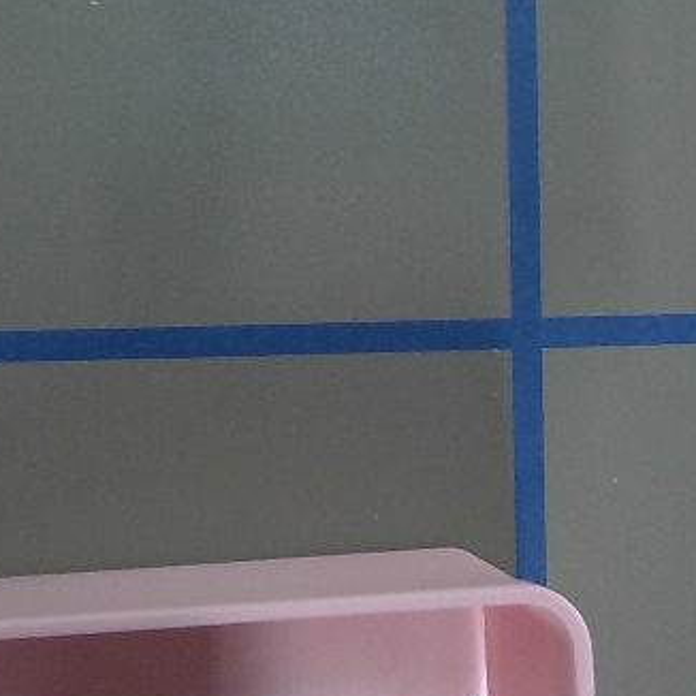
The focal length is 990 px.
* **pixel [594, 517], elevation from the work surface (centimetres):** 0.0
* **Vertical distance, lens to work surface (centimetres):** 31.9
